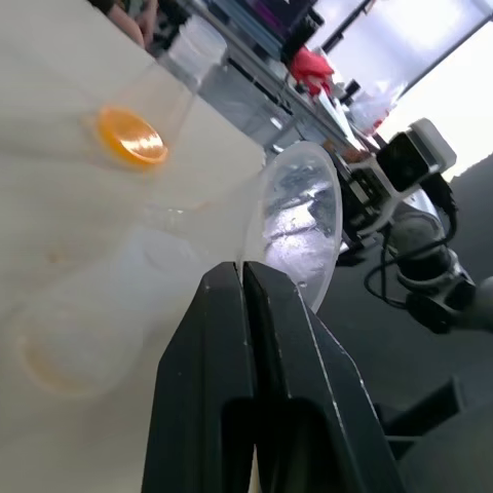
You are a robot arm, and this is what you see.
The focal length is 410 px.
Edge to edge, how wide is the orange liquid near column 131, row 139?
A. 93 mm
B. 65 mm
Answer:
A. 93 mm
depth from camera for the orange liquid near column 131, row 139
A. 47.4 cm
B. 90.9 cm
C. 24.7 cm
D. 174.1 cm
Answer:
A. 47.4 cm
